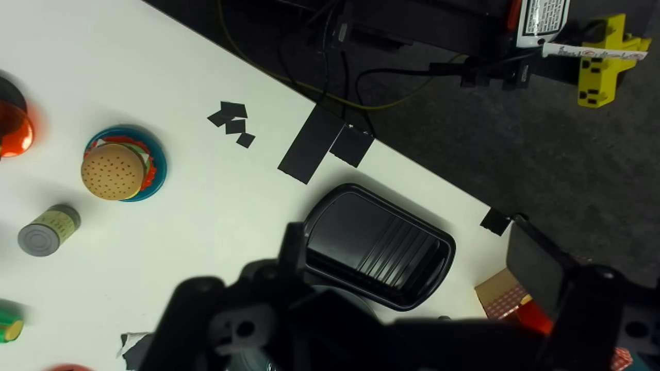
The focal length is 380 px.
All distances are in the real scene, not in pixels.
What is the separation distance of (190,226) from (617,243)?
5.974ft

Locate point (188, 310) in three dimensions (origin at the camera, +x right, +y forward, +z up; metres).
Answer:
(-0.037, 0.098, -0.032)

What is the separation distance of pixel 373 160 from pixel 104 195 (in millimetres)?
352

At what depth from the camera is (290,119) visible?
1.723 feet

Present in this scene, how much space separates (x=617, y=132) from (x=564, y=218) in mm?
382

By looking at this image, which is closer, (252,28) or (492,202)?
(252,28)

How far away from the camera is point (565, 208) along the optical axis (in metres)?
1.541

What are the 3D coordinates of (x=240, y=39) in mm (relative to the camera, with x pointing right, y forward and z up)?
(-287, 1183, 458)

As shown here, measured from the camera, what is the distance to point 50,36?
44.3 centimetres

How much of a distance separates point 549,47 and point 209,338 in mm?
475

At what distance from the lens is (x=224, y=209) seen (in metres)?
0.548

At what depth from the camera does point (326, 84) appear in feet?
4.051

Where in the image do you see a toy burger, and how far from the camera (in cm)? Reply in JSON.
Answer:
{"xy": [114, 172], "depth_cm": 43.8}

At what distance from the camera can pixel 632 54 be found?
0.435 metres

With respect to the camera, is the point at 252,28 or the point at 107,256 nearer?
the point at 107,256

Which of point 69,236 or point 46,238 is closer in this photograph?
point 46,238

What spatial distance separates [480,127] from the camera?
1.385 meters

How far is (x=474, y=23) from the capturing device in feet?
1.520
